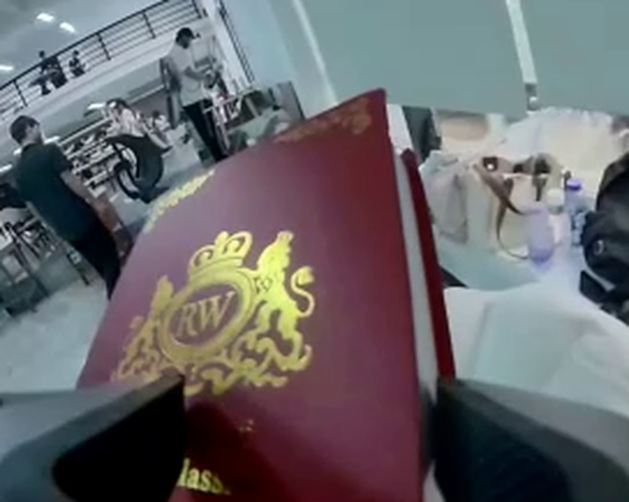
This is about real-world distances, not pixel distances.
<question>How far is point (x=461, y=82) away from point (x=285, y=466)?</question>
<answer>approx. 125 cm</answer>
<question>Estimate the extra distance from the camera to point (x=461, y=82) compared with point (x=496, y=56).</question>
<answer>approx. 20 cm</answer>
<question>Camera distance of point (x=285, y=466)?</question>
<answer>approx. 8 cm</answer>
<question>Does point (x=19, y=373) lie beyond 500 cm of the camera? True or false?</question>
<answer>false</answer>
<question>Checking: how far is point (x=496, y=56) from point (x=216, y=424)?</question>
<answer>approx. 110 cm</answer>
<question>What's the depth of point (x=216, y=424) in this frame?</question>
<answer>approx. 9 cm</answer>
<question>point (x=10, y=334) vs point (x=306, y=12), which is further away</question>
<answer>point (x=10, y=334)</answer>
